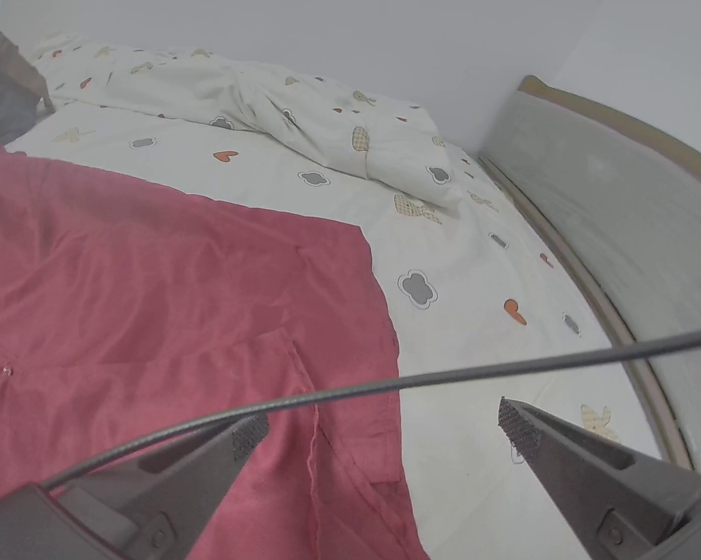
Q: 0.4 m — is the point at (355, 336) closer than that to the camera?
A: yes
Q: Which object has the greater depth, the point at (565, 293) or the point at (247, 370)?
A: the point at (565, 293)
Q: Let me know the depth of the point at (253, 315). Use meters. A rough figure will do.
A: about 0.19 m
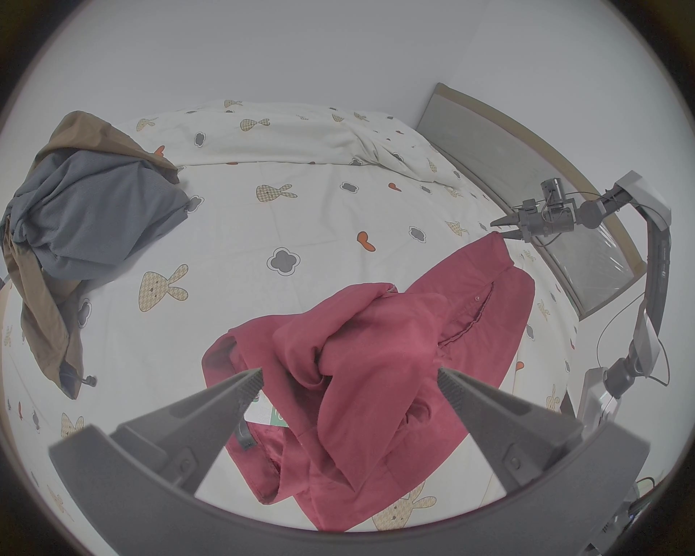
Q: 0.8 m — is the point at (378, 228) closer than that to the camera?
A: yes
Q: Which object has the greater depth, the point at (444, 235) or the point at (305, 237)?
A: the point at (444, 235)
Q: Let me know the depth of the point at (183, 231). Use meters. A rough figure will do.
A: about 0.24 m
